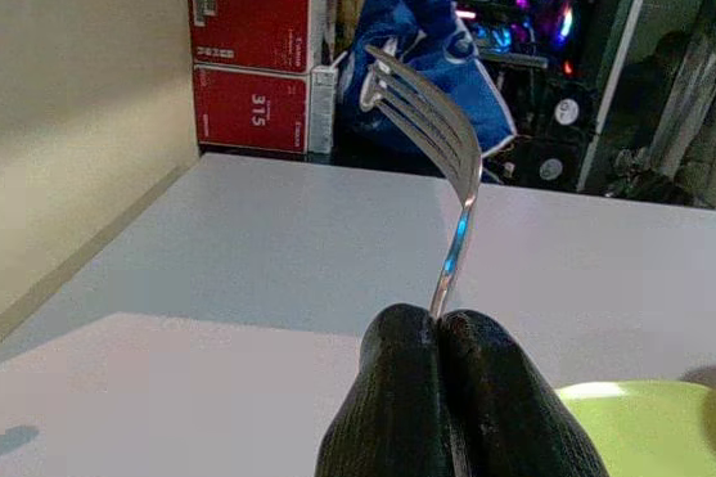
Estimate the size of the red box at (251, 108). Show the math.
True size: about 14.5 cm
Opposite edges: (196, 102), (306, 114)
Size in the image = sqrt((306 - 196)^2 + (114 - 102)^2) = 111 px
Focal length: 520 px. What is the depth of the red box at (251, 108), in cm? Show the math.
Depth = focal length * true size / size in the image = 520 * 14.5 / 111 = 67.9 cm
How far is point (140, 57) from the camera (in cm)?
53.6
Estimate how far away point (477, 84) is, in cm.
78.3
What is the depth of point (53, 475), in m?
0.235
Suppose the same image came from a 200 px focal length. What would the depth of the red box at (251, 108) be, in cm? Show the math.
Depth = focal length * true size / size in the image = 200 * 14.5 / 111 = 26.1 cm
